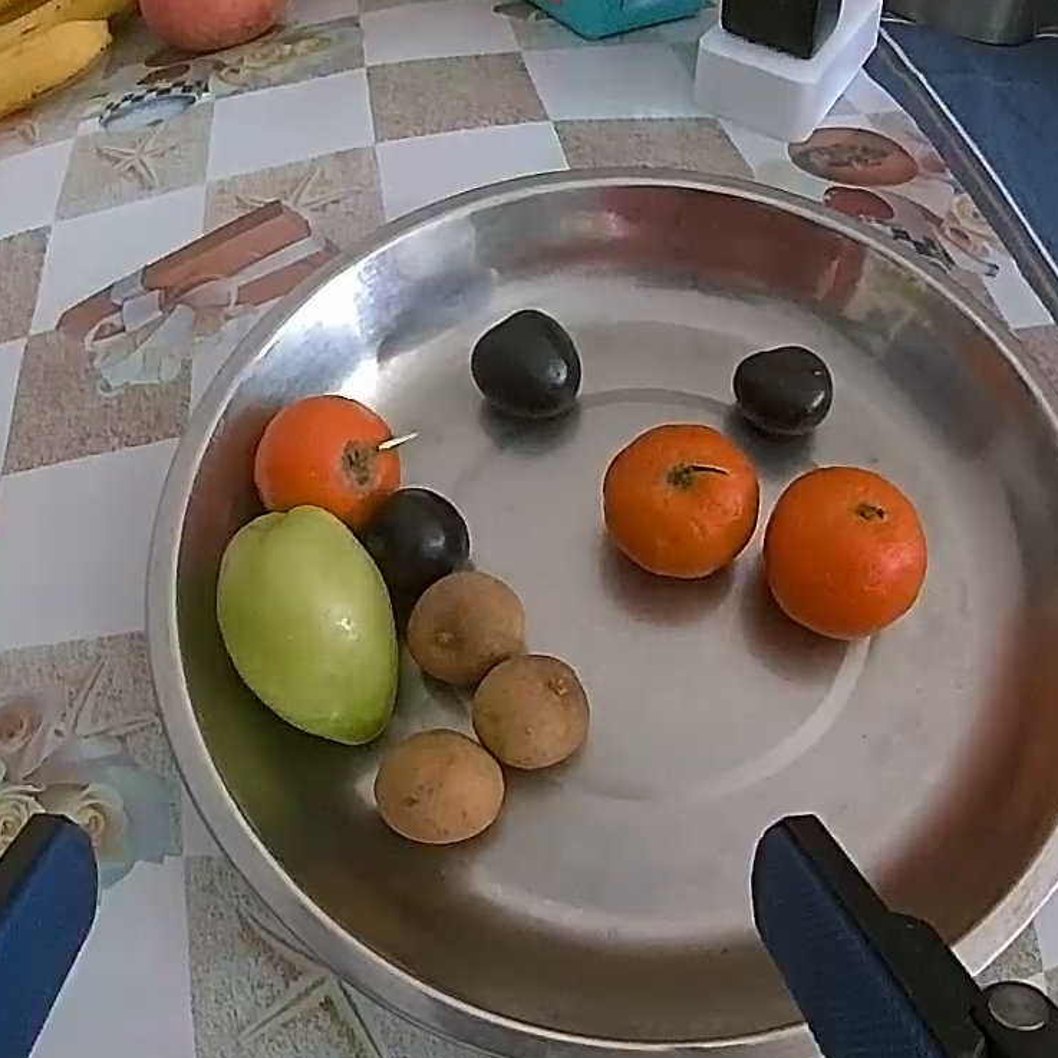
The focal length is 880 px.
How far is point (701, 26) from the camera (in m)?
0.32
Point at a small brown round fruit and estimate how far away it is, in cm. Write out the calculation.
Location: (434, 785)
Edge pixels: (375, 786), (503, 786)
Size in the image = 503 − 375 = 128 px
Actual size ≈ 2.7 cm
Depth = focal length × actual size ÷ size in the image = 880 × 2.7 ÷ 128 = 18.6 cm
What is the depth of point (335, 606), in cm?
18.1
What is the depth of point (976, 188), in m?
0.26
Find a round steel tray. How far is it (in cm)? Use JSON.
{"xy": [584, 941], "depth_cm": 17.4}
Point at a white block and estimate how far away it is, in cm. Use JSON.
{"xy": [777, 92], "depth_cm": 26.7}
